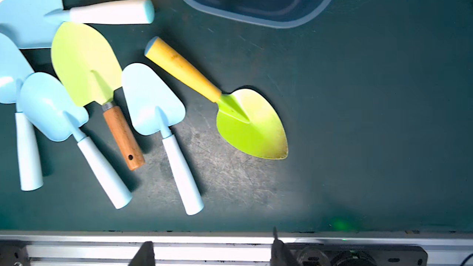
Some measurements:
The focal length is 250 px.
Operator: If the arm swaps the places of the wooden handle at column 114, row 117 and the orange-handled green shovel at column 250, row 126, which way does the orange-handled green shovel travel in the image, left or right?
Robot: Left.
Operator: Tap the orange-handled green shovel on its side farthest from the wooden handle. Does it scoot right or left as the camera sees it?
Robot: Left.
